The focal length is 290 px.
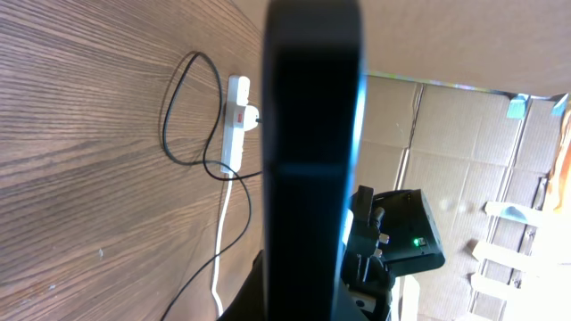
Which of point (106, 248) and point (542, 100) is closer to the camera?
point (106, 248)

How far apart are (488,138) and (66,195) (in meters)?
1.051

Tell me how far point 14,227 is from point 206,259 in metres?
0.432

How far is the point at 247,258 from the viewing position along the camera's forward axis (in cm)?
96.1

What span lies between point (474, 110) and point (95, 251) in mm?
1021

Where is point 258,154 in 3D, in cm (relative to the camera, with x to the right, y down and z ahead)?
(-8.3, -1.9, 86.5)

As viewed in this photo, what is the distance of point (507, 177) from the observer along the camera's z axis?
0.895 meters

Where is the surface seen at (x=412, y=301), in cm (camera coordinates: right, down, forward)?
(43.8, 48.9, 99.7)

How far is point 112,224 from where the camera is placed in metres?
0.354

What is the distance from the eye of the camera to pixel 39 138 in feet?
0.827

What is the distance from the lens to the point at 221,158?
61.8cm

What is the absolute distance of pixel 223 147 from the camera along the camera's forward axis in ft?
2.013

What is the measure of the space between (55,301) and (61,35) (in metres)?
0.264

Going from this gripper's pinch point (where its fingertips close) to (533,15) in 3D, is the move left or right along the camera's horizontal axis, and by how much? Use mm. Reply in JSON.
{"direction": "right", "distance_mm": 347}

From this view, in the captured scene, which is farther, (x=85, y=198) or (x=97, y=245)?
(x=97, y=245)

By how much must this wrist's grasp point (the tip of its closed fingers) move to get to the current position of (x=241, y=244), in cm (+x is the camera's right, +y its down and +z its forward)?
(-13.4, 21.8, 77.4)

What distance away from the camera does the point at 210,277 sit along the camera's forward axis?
686 mm

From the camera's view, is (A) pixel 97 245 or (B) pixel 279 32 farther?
(A) pixel 97 245

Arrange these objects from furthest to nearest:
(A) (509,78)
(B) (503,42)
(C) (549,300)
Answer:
1. (C) (549,300)
2. (A) (509,78)
3. (B) (503,42)

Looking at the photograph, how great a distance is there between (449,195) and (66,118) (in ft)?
3.302

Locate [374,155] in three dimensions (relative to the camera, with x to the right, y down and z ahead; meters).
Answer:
(0.298, -0.018, 0.981)

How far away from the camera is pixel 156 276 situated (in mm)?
466

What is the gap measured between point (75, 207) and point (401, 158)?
89.8 centimetres

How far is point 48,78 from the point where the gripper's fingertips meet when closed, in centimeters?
27.8

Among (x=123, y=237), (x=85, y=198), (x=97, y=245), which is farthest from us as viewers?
(x=123, y=237)

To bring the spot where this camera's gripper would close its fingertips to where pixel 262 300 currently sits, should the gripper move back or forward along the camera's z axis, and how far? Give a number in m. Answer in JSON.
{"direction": "back", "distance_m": 0.033}

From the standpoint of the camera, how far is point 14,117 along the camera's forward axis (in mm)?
231
